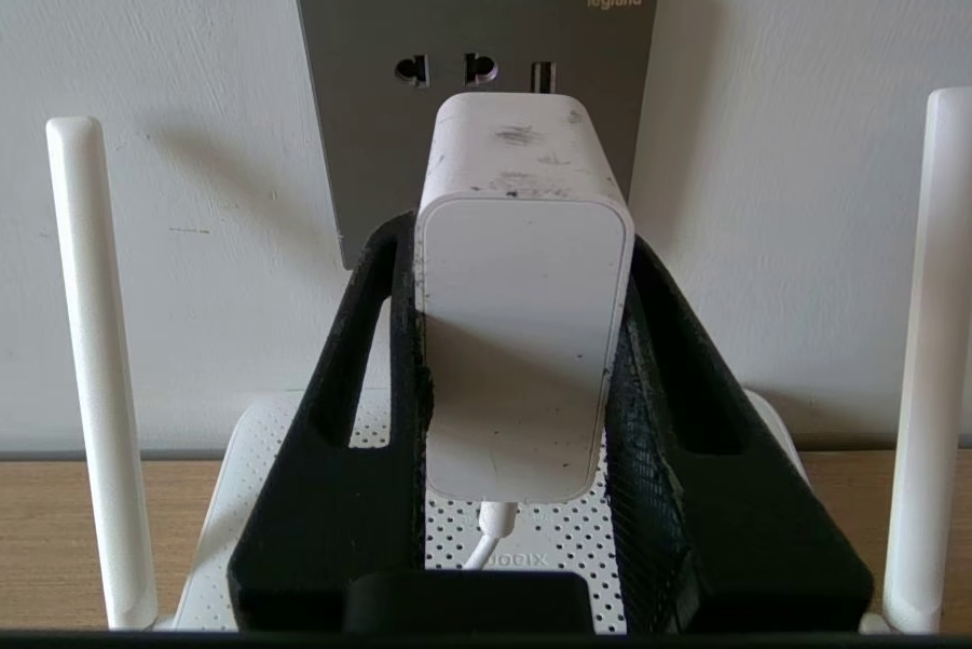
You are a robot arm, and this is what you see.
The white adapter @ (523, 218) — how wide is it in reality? 1.2 inches, roughly.
